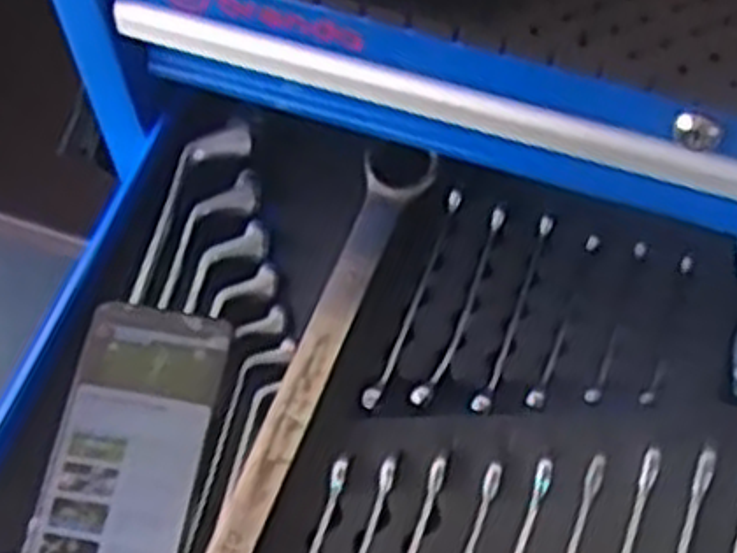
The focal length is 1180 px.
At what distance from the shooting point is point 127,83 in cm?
66.3

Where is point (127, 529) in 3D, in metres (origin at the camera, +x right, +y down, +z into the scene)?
(-0.120, 0.126, 0.577)

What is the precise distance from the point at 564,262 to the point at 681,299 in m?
0.07

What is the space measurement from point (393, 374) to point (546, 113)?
160mm

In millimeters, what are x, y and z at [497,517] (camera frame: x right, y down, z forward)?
(65, 121, 583)

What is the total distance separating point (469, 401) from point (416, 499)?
0.06 m

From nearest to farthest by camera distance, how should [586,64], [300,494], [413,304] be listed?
[586,64] < [300,494] < [413,304]

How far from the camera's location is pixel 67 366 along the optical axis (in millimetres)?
619

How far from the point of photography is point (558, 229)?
668 millimetres

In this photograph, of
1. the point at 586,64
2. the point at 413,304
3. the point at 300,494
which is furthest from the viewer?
the point at 413,304

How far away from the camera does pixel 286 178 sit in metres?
0.69

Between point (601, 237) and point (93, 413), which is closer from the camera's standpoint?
point (93, 413)

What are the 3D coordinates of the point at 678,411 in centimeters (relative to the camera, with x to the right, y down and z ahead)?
(16.0, 7.0, 60.5)

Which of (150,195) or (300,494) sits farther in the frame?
(150,195)

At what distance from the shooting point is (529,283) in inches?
25.76

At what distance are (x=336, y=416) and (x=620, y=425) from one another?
147 millimetres

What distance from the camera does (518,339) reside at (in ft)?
2.09

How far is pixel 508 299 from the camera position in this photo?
650 mm

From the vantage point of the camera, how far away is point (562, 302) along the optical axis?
648 millimetres

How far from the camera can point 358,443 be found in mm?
601

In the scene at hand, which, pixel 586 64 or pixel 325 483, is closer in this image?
pixel 586 64

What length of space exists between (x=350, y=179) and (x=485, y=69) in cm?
14.9

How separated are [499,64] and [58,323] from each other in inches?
10.68
